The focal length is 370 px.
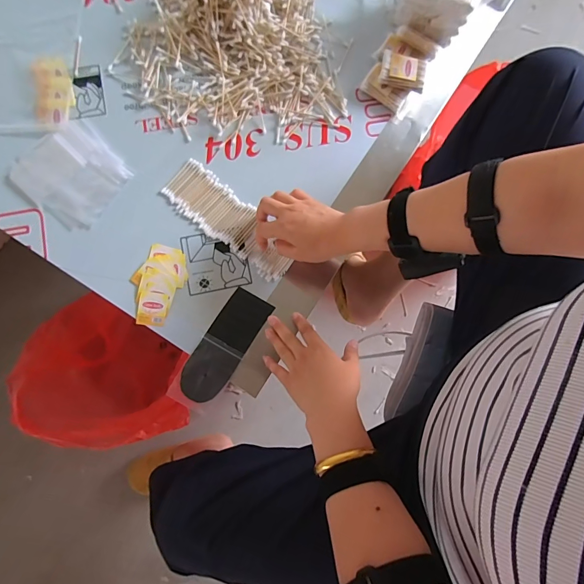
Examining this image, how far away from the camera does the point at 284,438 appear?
921mm

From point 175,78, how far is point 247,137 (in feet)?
0.497

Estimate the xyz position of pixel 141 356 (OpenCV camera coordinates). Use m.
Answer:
(-0.374, 0.160, 0.906)

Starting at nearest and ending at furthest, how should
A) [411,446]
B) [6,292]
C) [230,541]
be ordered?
[230,541] → [411,446] → [6,292]

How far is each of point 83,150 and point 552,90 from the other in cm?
62.2

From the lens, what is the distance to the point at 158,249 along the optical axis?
0.542 metres

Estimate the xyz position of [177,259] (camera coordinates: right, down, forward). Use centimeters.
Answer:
(-16.8, -4.8, 54.0)

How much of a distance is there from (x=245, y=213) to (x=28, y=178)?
0.328m

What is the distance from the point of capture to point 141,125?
583mm

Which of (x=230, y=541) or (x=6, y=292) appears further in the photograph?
(x=6, y=292)

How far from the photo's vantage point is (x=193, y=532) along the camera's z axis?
0.411m

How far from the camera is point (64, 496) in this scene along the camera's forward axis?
89.2 cm

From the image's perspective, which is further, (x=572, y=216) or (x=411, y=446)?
(x=411, y=446)

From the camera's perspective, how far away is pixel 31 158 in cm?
55.7

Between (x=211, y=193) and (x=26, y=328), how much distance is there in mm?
751

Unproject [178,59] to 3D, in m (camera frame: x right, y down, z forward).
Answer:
(-0.182, -0.375, 0.602)

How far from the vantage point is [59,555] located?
2.750 feet

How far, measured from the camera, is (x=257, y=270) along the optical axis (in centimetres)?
54.5

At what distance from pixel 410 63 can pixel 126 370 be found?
86.7 centimetres

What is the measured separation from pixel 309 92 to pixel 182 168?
23.8 centimetres

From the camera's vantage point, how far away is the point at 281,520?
0.404 metres

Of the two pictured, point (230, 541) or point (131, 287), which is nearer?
point (230, 541)

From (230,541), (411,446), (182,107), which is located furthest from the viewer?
(182,107)
